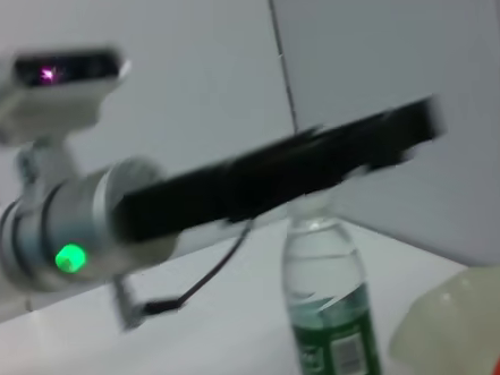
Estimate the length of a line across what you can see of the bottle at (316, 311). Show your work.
Physical size ~ 5.6 cm
Opposite edges: (289, 316), (368, 302)
Apparent size = sqrt((368 - 289)**2 + (316 - 302)**2) = 80 px
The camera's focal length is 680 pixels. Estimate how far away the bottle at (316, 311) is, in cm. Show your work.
Depth = focal length * physical size / apparent size = 680 * 5.6 / 80 = 47.6 cm
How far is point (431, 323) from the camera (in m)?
0.516
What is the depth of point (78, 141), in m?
0.849
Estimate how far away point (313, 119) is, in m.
0.924
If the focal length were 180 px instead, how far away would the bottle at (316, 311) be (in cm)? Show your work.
Depth = focal length * physical size / apparent size = 180 * 5.6 / 80 = 12.6 cm
